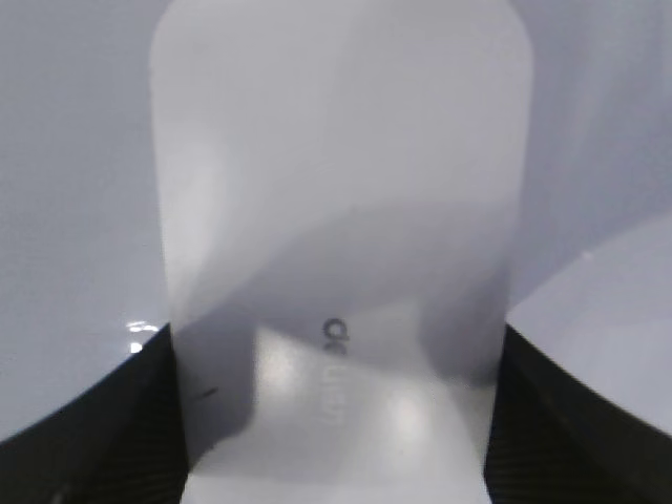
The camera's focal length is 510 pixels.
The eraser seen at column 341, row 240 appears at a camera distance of 3.5 inches.
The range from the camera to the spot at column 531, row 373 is 3.5 inches.
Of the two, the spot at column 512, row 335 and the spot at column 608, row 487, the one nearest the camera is the spot at column 608, row 487.
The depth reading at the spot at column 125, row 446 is 2.9 inches.
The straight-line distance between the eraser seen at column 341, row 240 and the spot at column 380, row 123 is 0.8 inches.
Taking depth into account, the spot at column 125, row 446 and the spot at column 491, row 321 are 2.6 inches apart.
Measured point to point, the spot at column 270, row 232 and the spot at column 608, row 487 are 2.3 inches apart.
